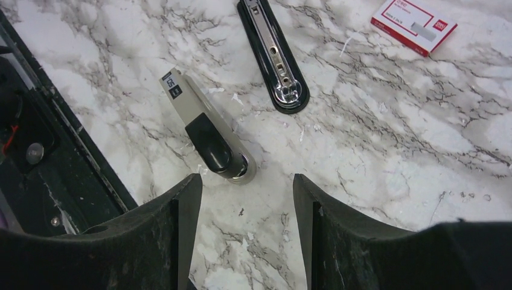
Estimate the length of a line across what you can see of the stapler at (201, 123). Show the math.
Real size ≈ 15.2 cm
Edges: (165, 75), (246, 183)
Size in the image = √((246 − 165)² + (183 − 75)²) = 135 px
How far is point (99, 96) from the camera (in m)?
0.356
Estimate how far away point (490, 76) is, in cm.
24.8
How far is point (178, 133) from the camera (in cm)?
31.8
